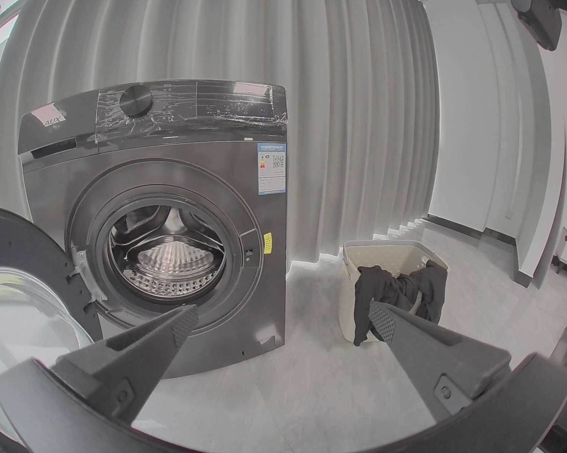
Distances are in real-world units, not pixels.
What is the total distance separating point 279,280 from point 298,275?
62.0 cm

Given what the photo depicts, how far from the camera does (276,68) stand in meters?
0.669

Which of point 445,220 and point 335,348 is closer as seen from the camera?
point 335,348

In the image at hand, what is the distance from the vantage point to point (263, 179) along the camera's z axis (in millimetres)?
381

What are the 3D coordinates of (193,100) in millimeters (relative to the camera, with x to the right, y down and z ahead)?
(-161, -225, 262)

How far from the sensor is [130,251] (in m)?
0.529

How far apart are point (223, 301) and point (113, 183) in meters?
0.373

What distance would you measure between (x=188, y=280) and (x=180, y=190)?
1.129 feet

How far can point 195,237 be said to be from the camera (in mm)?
642

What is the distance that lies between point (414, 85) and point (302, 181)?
151.0 centimetres

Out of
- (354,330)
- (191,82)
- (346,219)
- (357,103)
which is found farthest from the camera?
(346,219)

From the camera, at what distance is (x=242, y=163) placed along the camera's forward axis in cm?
34.8

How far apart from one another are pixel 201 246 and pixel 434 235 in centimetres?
210.5

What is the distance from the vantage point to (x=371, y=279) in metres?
0.487

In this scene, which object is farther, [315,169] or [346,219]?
[346,219]

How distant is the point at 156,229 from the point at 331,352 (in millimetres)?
793

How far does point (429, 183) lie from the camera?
1.776m

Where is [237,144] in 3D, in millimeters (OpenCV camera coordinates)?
(-90, -160, 329)

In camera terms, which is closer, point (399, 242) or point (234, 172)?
point (234, 172)

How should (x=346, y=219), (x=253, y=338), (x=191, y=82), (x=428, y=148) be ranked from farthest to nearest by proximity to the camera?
(x=428, y=148)
(x=346, y=219)
(x=253, y=338)
(x=191, y=82)

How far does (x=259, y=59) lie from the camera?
61.3cm

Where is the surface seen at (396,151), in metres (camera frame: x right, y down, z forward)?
(0.911, -0.590, 1.252)

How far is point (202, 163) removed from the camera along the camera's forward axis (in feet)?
1.028
